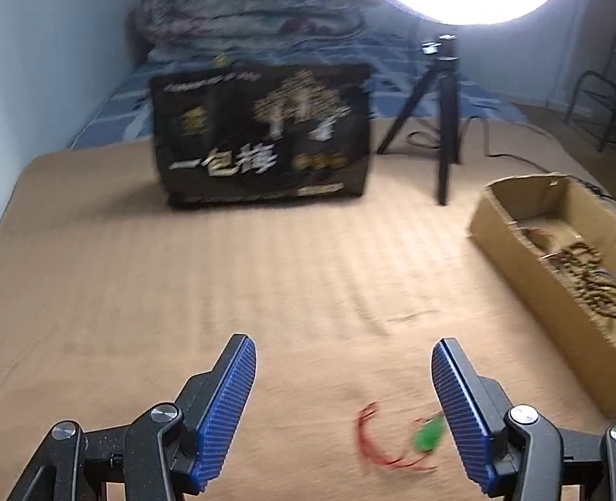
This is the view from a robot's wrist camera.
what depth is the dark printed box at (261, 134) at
Approximately 36.7 cm.
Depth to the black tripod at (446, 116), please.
Depth: 38.7 cm.
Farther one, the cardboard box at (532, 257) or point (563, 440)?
The cardboard box at (532, 257) is deeper.
